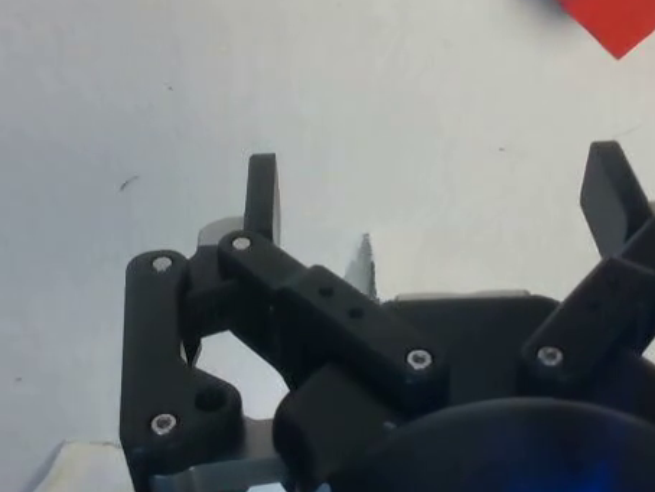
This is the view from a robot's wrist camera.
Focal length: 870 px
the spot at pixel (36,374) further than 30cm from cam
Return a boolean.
true
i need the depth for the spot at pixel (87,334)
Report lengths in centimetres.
I'd say 62.4cm.
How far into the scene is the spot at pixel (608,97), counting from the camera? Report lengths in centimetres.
51.3cm or so.
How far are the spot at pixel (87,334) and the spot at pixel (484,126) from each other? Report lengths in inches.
I'd say 12.3in.
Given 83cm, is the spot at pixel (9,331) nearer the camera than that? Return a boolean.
true
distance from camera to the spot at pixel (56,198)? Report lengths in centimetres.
53.3cm.
